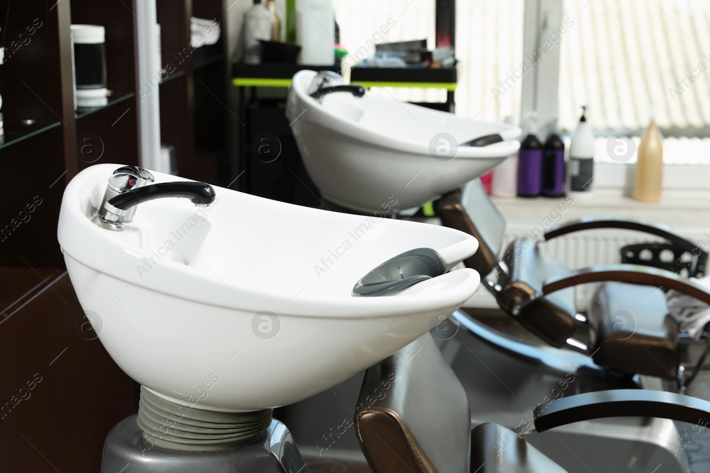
<question>Could you tell me whether the purple bottle at 554,166 would fit into a gap 0.11 m wide?</question>
<answer>yes</answer>
<question>Is the beige bottle at 649,166 or the purple bottle at 554,166 the larger object?</question>
<answer>beige bottle</answer>
<question>Wider than 0.029 m? I mean the white plastic container at 582,157.</question>
<answer>yes</answer>
<question>which one is more distant the white ceramic shampoo sink at 248,292 or the purple bottle at 554,166</question>
<answer>purple bottle</answer>
<question>Could a parallel gripper set to 0.05 m close around the beige bottle at 649,166?</question>
<answer>no</answer>
<question>camera to the chair armrest at 618,224 distance pls
(Unit: metres) Leave out the unit.</question>
<answer>2.5</answer>
